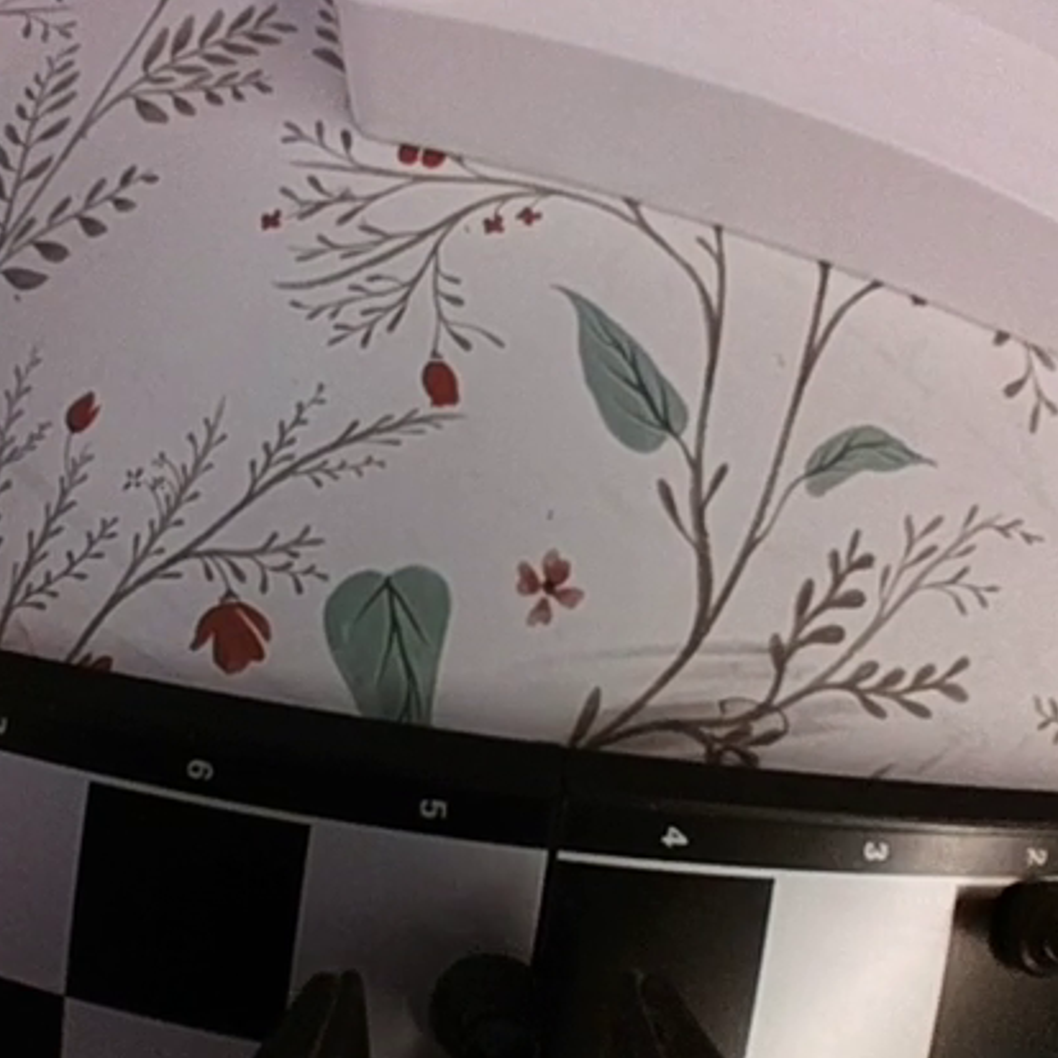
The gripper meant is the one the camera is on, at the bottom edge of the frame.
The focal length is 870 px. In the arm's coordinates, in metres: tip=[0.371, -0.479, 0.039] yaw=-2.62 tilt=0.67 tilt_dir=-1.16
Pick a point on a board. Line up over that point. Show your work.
Board: at (19, 900)
Going straight down, the gripper lands at: (484, 990)
Offset right in the image ≈ -0.066 m
Offset up in the image ≈ 0.008 m
Image right, in the arm's axes = (cos(yaw), sin(yaw)) = (cos(-2.62), sin(-2.62)) = (-0.867, -0.498)
Image up, in the arm's axes = (-sin(yaw), cos(yaw)) = (0.498, -0.867)
Move = offset right × image right + offset up × image up = -0.066 × (-0.867, -0.498) + 0.008 × (0.498, -0.867) = (0.061, 0.026) m
Target = tip + move = (0.371, -0.479) + (0.061, 0.026) = (0.432, -0.453) m
Distance to move = √(0.061² + 0.026²) = 0.066 m
Lined up already (within 0.02 m)? 0.066 ≥ 0.02, so no
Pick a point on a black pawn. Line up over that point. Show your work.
Black pawn: at (1043, 928)
Going straight down, the gripper lands at: (484, 990)
Offset right in the image ≈ 0.085 m
Offset up in the image ≈ 0.000 m
Image right, in the arm's axes = (cos(yaw), sin(yaw)) = (cos(-2.62), sin(-2.62)) = (-0.867, -0.498)
Image up, in the arm's axes = (-sin(yaw), cos(yaw)) = (0.498, -0.867)
Move = offset right × image right + offset up × image up = 0.085 × (-0.867, -0.498) + 0.000 × (0.498, -0.867) = (-0.074, -0.042) m
Target = tip + move = (0.371, -0.479) + (-0.074, -0.042) = (0.297, -0.521) m
Distance to move = √((-0.074)² + (-0.042)²) = 0.085 m
Lined up already (within 0.02 m)? 0.085 ≥ 0.02, so no
